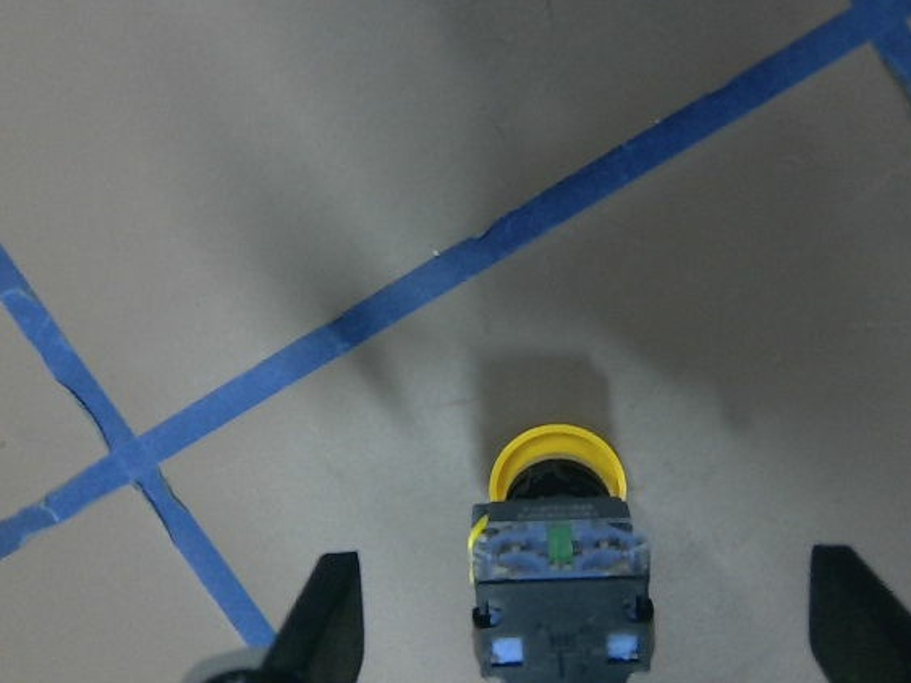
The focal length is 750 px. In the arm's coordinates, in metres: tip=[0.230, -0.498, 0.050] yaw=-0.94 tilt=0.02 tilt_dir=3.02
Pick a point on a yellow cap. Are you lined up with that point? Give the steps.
Yellow cap: at (552, 441)
Going straight down, the gripper lands at: (580, 566)
Error right in the image ~ -0.005 m
Error up in the image ~ 0.011 m
Image right, in the arm's axes = (cos(yaw), sin(yaw)) = (cos(-0.94), sin(-0.94)) = (0.590, -0.808)
Image up, in the arm's axes = (-sin(yaw), cos(yaw)) = (0.808, 0.590)
Move = error right * image right + error up * image up = -0.005 * (0.590, -0.808) + 0.011 * (0.808, 0.590) = (0.006, 0.011) m
Target = tip + move = (0.230, -0.498) + (0.006, 0.011) = (0.236, -0.487) m
Distance to move = sqrt(0.006**2 + 0.011**2) = 0.013 m
Lined up (within 0.02 m)? 0.013 < 0.02, so yes
